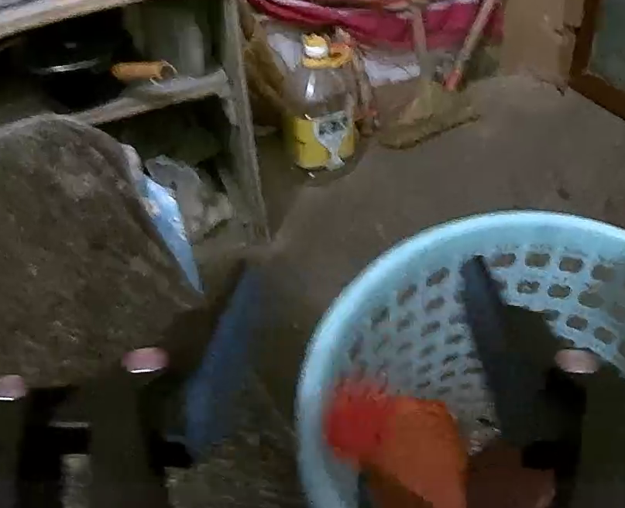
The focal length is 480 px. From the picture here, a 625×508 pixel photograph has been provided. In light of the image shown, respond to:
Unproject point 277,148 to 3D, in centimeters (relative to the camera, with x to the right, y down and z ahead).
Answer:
(-9.0, -26.5, 119.1)

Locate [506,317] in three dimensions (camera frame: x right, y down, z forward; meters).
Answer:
(0.040, 0.014, 0.094)

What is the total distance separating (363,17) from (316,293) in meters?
0.75

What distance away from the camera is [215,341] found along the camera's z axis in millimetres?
90

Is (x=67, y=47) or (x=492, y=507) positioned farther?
(x=67, y=47)

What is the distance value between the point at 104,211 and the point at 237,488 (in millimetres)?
211

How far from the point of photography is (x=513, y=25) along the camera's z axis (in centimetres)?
136.4

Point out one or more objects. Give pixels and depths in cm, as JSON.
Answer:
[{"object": "orange rag", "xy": [413, 472], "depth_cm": 29.0}]

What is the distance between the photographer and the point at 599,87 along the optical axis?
1292 mm

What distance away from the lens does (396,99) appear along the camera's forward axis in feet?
4.18

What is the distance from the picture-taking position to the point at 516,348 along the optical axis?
0.09m

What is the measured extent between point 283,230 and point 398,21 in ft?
2.25

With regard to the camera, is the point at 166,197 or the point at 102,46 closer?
the point at 166,197

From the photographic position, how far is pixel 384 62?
50.07 inches

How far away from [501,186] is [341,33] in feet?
1.89

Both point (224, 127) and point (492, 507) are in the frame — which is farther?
point (224, 127)

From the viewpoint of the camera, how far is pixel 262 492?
0.17 m

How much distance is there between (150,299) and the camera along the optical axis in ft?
0.83
